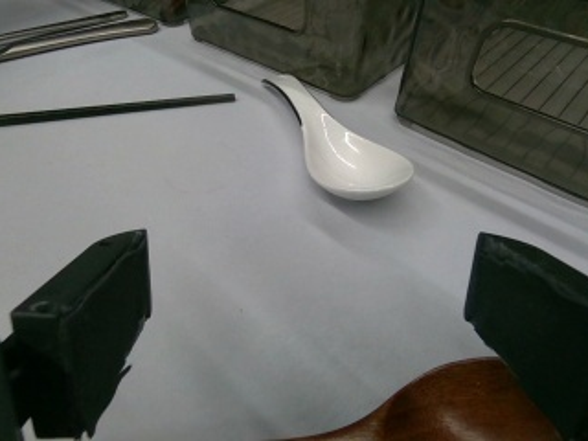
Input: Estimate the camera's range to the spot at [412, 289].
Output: 15.2 centimeters.
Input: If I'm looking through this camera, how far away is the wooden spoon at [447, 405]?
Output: 11.5 centimeters.
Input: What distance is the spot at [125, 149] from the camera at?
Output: 20.9 centimeters.
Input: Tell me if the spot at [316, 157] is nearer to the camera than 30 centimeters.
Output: Yes.
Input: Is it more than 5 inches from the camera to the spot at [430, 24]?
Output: Yes.
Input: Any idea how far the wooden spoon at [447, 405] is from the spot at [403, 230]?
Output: 7.5 centimeters.
